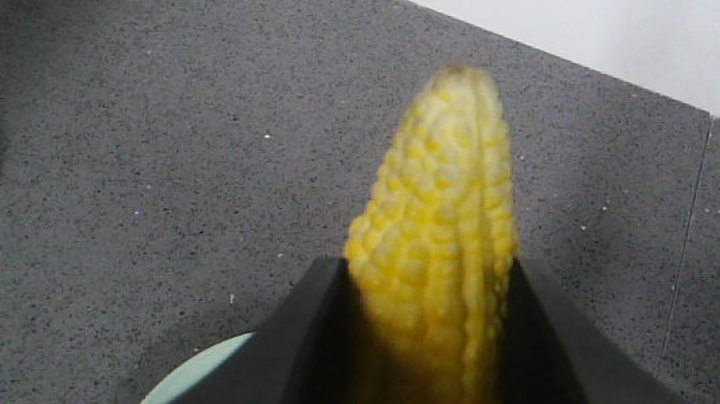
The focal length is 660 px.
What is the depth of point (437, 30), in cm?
59.2
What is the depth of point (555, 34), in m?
0.566
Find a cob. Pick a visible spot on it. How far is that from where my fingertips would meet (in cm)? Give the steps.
Where the fingertips would meet: pixel (428, 309), depth ≈ 12.0 cm
Cob: pixel (431, 247), depth ≈ 10.2 cm
Forward = object depth - fingertip depth = 10.2 - 12.0 = -1.8 cm
Right of the fingertips ≈ 0.1 cm
Down from the fingertips ≈ -1.4 cm
Distance = sqrt(forward^2 + right^2 + down^2) = sqrt((-1.8)^2 + 0.1^2 + (-1.4)^2) = 2.3 cm
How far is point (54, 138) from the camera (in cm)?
50.3
